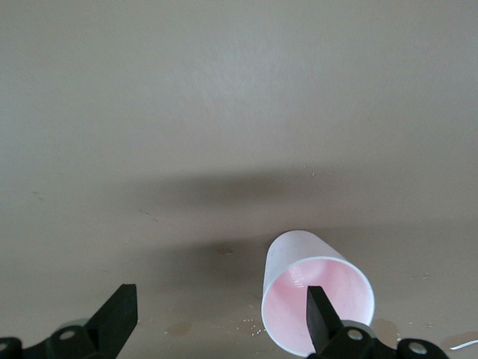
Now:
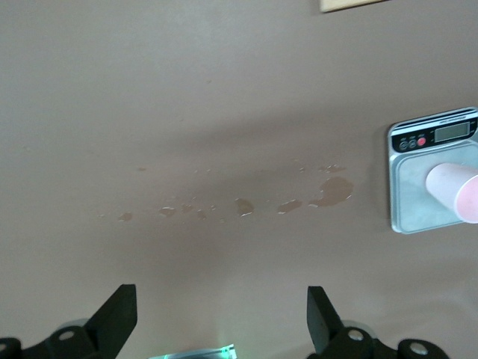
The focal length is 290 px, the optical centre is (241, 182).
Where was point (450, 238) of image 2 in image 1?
out of view
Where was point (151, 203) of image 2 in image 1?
[228, 310]
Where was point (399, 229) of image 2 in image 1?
out of view
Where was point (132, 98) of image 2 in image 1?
[236, 129]
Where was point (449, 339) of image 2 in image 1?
out of view
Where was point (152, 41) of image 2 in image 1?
[292, 39]
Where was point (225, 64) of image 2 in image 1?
[406, 92]
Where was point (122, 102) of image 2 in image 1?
[218, 135]
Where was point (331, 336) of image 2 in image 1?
on the gripper
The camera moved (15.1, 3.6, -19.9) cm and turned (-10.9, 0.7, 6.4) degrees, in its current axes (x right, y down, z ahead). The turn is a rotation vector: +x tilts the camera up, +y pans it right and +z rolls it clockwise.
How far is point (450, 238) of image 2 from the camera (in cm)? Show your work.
Match in image 1: out of view, so can't triangulate
Estimated depth ≈ 56.0 cm
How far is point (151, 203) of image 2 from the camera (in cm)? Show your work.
Match in image 1: (228, 310)
Lens distortion: small
With the camera's turn undone = (228, 310) rotated by (10.9, -0.7, -6.4) degrees = (236, 249)
Parallax in x = 236 - 151 = 85 px
Pixels from centre = 236 - 241 = -5 px
Depth = (focal length × move right - pixels from centre × move ahead) / parallax = (290 × 15.1 - (-5) × (-19.9)) / 85 = (4379 - 99.5) / 85 = 4279.5 / 85 = 50.3 cm
